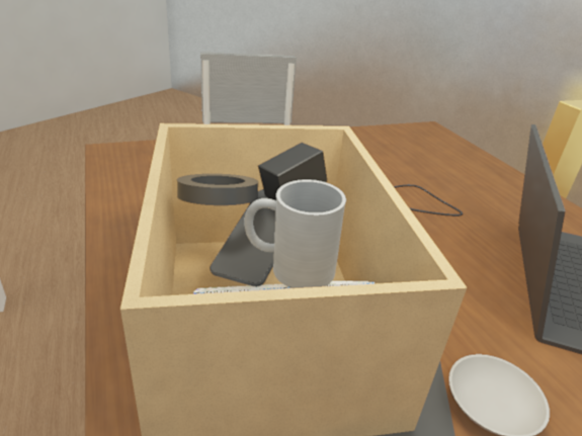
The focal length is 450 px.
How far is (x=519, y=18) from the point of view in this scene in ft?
7.97

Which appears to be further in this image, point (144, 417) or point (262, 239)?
point (262, 239)

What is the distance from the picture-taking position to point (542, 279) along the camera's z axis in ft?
2.10

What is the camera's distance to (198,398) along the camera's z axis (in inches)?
16.95

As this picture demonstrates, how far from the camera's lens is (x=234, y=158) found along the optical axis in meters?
0.72

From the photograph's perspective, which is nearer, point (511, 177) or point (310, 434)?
point (310, 434)

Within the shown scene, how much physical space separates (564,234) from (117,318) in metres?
0.85

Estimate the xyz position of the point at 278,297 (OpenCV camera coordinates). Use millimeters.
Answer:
(-10, 67, 380)

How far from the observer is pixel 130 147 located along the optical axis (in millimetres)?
1123

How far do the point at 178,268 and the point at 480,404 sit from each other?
0.48 meters

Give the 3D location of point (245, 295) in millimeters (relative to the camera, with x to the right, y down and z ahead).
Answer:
(-38, 65, 380)

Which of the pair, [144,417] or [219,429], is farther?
[219,429]

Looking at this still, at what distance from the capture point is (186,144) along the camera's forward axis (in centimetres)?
69.9

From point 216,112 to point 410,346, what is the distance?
1.81 metres

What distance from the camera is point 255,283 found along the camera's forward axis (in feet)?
1.82

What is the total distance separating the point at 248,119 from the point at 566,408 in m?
1.80

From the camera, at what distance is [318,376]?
1.455 ft
